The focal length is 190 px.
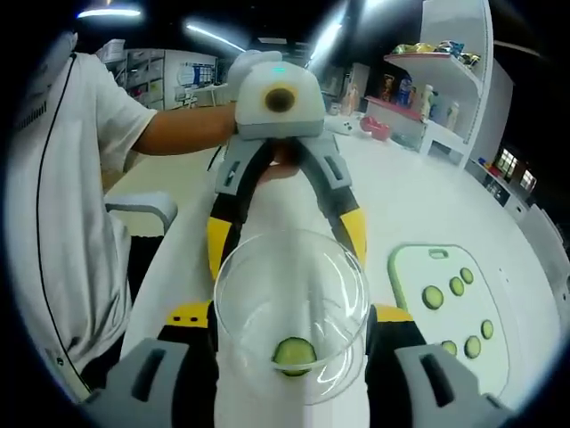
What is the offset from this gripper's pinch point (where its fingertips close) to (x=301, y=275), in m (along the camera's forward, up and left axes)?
(0.021, 0.006, 0.006)

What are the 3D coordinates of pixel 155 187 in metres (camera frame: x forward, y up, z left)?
(1.628, 0.298, 1.524)

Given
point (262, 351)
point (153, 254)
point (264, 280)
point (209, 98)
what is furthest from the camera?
point (209, 98)

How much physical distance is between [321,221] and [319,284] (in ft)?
0.388

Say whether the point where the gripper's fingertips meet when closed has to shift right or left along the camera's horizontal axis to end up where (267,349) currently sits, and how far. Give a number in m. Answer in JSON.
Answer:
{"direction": "left", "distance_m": 0.032}

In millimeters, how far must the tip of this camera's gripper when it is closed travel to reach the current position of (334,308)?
27

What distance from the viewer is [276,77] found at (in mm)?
112

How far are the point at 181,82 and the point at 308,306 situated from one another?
7.129 meters

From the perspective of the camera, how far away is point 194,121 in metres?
0.226

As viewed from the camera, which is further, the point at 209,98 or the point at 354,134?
the point at 209,98

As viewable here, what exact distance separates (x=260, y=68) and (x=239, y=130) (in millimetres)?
59

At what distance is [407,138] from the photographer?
2.415 ft

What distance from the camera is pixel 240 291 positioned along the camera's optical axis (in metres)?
0.131

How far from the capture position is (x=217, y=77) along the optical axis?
505.7 cm

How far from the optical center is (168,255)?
17.4 centimetres

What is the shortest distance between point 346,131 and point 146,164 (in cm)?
273.0

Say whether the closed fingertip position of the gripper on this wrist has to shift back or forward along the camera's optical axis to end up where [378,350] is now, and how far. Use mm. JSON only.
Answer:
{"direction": "back", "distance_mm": 69}

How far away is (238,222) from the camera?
5.76 inches

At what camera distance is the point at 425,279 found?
0.180 m

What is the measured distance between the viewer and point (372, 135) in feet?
2.135

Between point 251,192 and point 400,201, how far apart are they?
0.933 feet

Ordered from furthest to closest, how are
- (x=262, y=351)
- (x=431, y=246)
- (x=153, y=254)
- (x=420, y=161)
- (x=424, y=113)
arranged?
1. (x=424, y=113)
2. (x=420, y=161)
3. (x=153, y=254)
4. (x=431, y=246)
5. (x=262, y=351)

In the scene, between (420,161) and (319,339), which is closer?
(319,339)

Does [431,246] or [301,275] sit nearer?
[301,275]

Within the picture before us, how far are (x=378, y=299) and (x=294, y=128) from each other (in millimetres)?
184

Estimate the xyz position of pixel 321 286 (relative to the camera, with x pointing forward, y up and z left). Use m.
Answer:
(0.141, -0.057, -0.022)

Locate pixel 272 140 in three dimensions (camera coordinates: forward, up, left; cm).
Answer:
(16.4, 6.9, 2.1)
